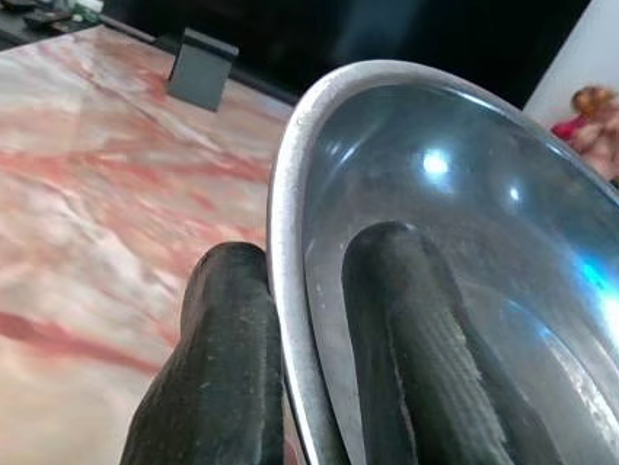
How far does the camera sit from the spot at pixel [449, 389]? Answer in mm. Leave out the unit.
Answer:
63
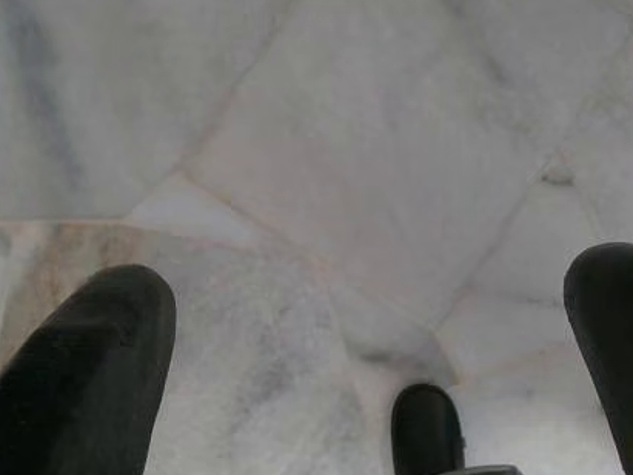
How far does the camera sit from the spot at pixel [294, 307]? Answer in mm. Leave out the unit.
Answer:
652
